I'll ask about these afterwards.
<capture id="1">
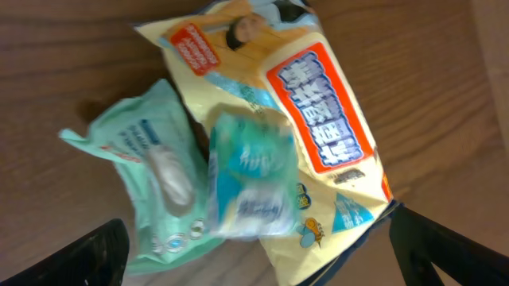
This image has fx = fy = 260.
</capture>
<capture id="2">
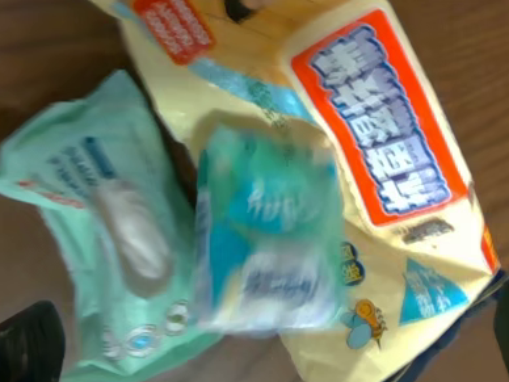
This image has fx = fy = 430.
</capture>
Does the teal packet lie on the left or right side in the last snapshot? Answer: Left.
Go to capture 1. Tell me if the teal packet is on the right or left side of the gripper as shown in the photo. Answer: Left.
